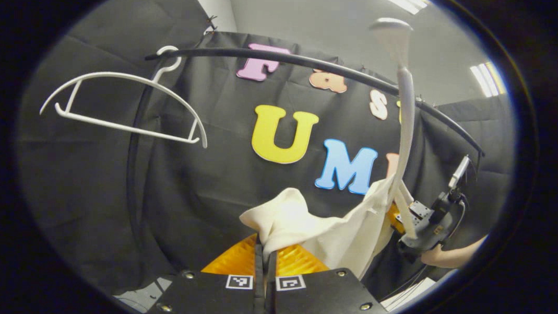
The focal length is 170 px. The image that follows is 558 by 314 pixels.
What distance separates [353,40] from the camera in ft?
4.864

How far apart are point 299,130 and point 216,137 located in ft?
1.587

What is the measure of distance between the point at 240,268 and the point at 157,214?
42.50 inches

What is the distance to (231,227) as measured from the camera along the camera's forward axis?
0.878 m

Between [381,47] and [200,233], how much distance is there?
9.429 feet

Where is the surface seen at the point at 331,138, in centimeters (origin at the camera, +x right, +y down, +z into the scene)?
(33.1, -12.8, 101.2)

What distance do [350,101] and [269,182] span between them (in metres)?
0.829

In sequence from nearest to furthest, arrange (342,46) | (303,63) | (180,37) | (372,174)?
1. (303,63)
2. (180,37)
3. (372,174)
4. (342,46)

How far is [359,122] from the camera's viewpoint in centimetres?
105.2

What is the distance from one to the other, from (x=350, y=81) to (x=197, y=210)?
1.426 metres

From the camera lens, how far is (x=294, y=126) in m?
0.970

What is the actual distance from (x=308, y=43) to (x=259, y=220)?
7.937 feet

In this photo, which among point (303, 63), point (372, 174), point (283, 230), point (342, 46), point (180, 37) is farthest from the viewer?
point (342, 46)

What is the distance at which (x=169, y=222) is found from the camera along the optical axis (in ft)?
2.653

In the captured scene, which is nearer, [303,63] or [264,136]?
[303,63]

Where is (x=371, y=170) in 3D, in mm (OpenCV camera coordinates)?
(674, 110, 1070)

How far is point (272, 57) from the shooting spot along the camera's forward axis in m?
0.228

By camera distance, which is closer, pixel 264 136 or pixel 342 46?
pixel 264 136

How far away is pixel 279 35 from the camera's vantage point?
1.654m

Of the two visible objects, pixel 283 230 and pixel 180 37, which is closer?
pixel 283 230

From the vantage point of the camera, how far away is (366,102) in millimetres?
1061

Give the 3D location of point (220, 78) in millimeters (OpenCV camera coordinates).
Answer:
(-357, -553, 882)

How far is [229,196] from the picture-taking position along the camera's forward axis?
88.0 cm
